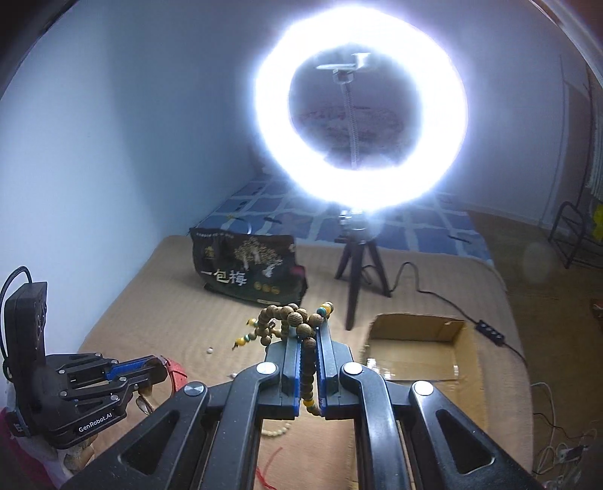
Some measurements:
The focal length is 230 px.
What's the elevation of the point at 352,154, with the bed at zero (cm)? It's 27.6cm up.
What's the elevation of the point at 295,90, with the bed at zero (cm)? Its height is 36.6cm.
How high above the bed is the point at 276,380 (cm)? It's 26.0cm up.
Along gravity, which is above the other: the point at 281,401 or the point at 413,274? It's the point at 281,401.
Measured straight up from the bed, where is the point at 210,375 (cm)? Its height is 0.0cm.
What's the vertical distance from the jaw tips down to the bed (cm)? The drop is 23.1cm.
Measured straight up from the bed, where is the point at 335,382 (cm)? It's 25.9cm up.
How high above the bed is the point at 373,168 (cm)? Its height is 26.1cm.
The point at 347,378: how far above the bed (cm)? Its height is 26.1cm.
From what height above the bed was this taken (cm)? The camera is at 33.9cm.
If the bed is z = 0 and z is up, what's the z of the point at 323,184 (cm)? It's 23.1cm up.
